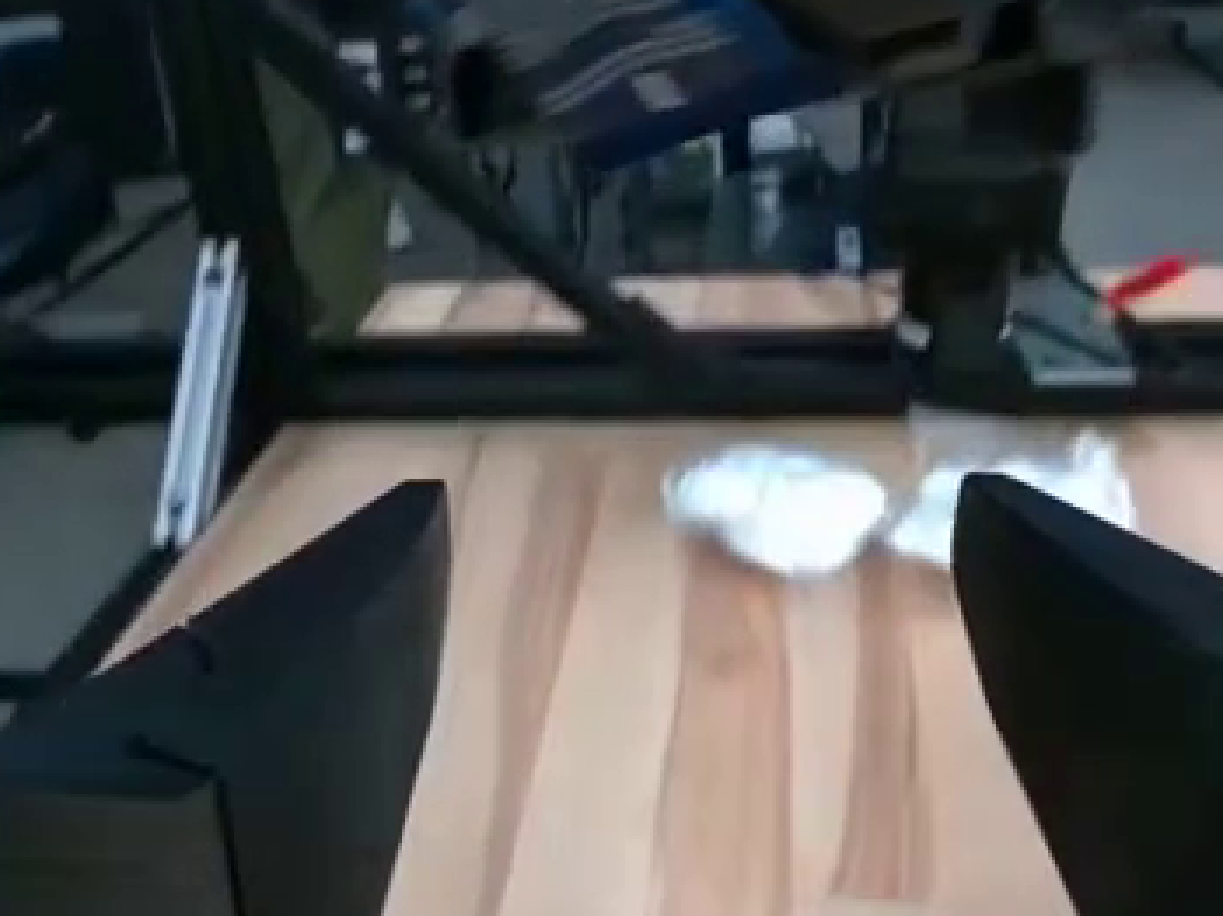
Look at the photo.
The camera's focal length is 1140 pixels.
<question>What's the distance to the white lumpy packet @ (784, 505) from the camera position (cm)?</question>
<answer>47.4 cm</answer>
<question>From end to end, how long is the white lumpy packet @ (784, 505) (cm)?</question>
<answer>8.8 cm</answer>
